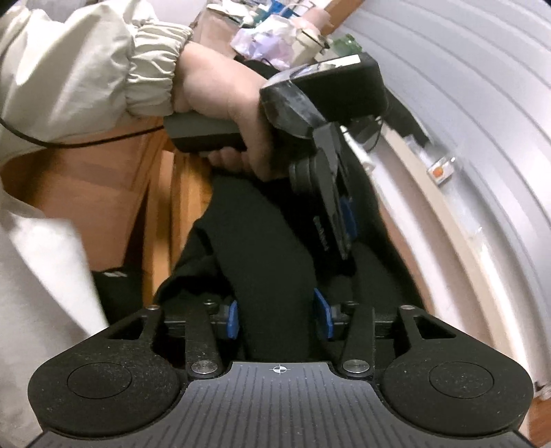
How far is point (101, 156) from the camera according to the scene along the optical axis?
1012mm

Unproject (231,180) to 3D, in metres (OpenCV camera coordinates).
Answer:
(-0.044, -0.043, 0.213)

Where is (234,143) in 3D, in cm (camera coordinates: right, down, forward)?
(-4.0, -7.2, 20.2)

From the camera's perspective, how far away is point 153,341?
0.209 feet

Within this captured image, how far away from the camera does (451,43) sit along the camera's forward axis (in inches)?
18.27

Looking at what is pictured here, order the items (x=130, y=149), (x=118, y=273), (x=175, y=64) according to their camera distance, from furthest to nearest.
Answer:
(x=130, y=149) → (x=118, y=273) → (x=175, y=64)

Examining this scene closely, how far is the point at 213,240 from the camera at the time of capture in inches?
6.50

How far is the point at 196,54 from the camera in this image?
15.5cm

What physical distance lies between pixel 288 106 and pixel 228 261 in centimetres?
10.2

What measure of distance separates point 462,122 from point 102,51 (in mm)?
658

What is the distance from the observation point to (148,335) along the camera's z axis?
2.57 inches

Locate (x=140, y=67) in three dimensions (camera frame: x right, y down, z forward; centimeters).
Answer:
(-10.6, -12.2, 14.2)

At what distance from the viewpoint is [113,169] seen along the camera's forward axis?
1022mm

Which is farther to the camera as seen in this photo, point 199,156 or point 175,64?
point 199,156

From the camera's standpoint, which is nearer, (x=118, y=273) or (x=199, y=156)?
(x=199, y=156)

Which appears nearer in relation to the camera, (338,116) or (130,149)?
(338,116)

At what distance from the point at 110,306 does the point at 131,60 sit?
0.903 feet

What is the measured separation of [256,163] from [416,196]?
1.337ft

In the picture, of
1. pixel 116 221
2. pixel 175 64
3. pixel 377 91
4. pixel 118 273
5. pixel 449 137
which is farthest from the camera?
pixel 116 221

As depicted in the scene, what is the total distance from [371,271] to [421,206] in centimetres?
28.5

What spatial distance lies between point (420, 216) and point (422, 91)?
36.9cm

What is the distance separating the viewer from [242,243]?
0.17 metres

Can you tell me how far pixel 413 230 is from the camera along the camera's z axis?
47.1 centimetres
